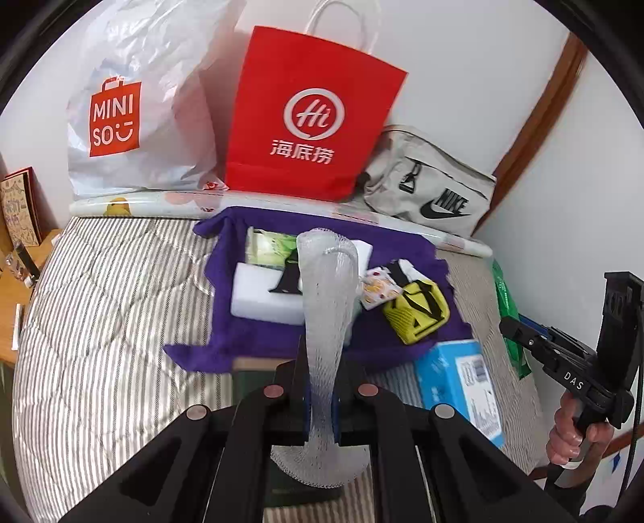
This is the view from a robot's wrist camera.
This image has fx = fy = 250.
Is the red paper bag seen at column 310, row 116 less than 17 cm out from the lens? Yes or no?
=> no
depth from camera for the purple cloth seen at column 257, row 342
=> roughly 23.4 cm
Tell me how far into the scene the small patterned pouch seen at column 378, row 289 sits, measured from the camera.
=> roughly 31.9 cm
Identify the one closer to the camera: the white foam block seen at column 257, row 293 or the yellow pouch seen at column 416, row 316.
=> the white foam block
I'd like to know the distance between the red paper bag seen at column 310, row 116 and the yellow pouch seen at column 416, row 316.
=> roughly 31.6 cm
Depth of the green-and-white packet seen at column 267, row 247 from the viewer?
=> roughly 28.9 cm
